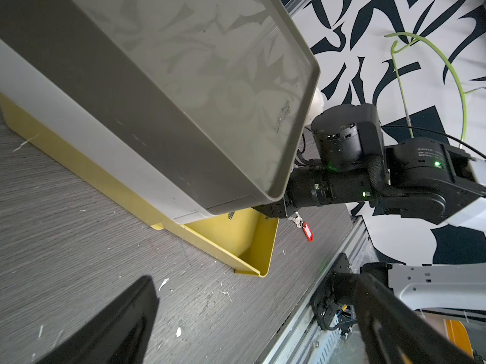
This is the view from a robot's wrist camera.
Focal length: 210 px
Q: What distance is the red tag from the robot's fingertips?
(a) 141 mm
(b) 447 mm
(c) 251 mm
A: b
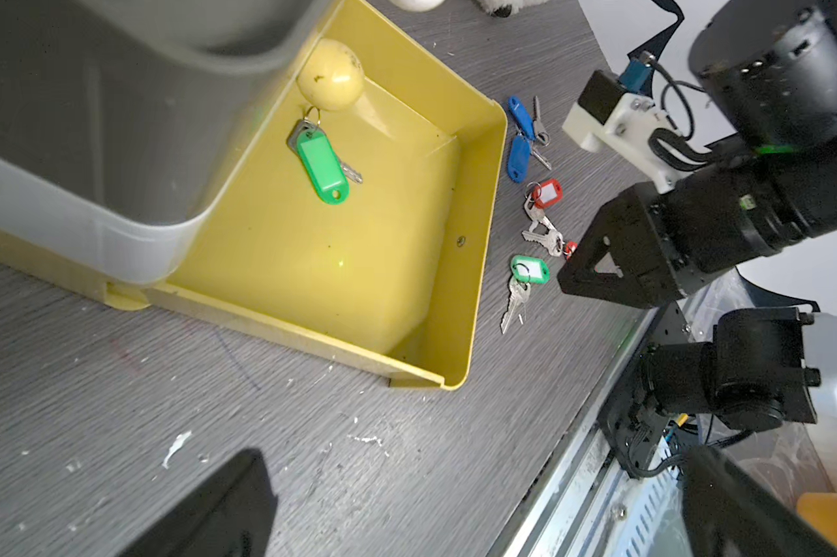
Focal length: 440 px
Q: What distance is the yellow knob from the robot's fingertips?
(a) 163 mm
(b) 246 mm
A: b
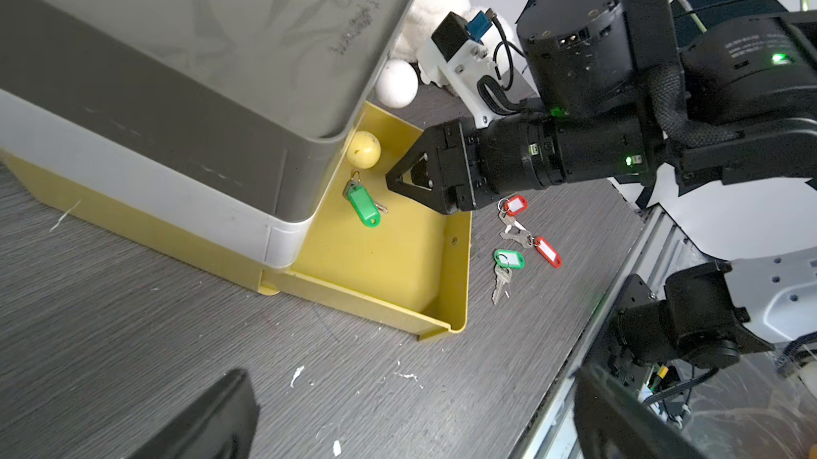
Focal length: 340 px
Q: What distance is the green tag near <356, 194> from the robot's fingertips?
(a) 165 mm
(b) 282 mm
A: b
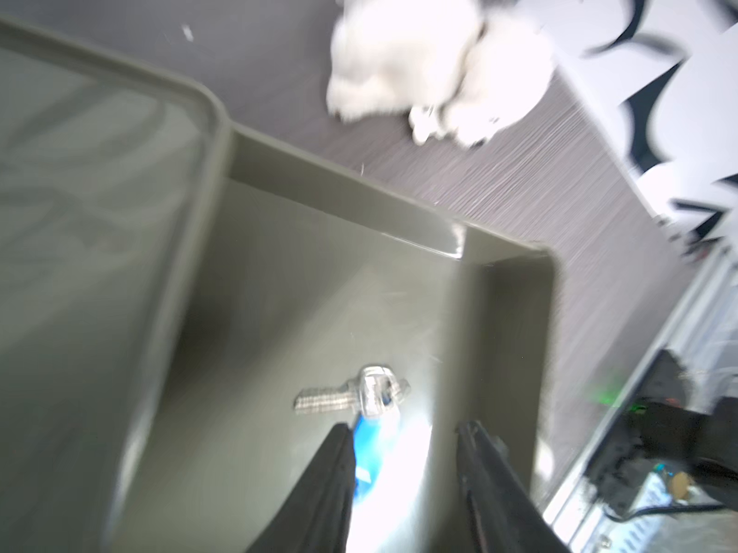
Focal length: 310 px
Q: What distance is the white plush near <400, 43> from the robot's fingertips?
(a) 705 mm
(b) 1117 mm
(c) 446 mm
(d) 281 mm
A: d
